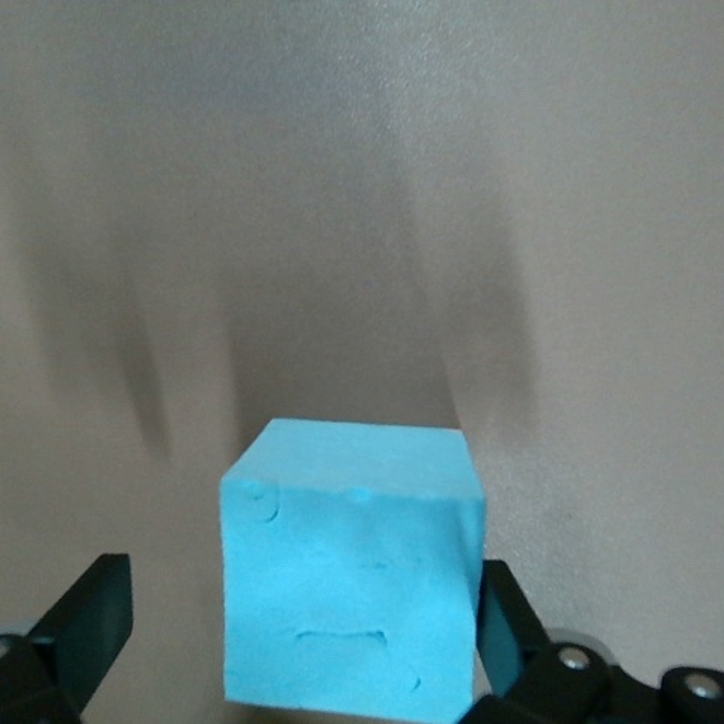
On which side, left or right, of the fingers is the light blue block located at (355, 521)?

right

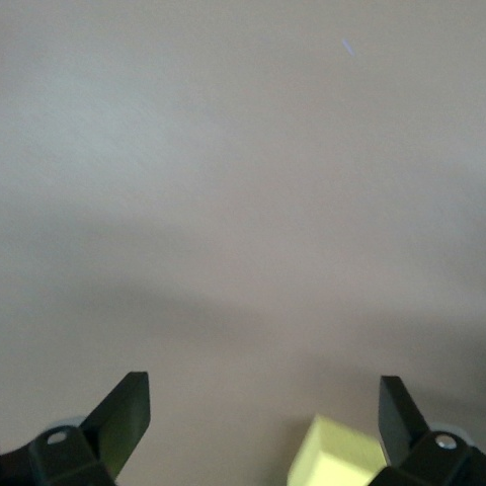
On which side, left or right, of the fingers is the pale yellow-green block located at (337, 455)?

right

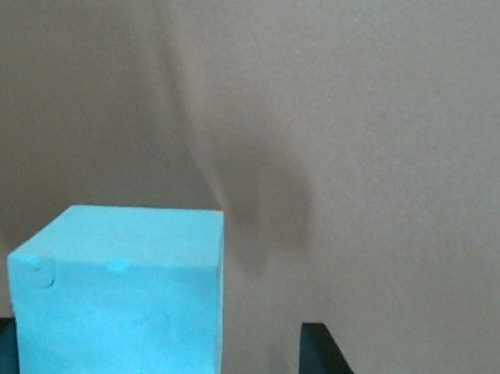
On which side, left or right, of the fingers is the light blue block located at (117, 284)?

left

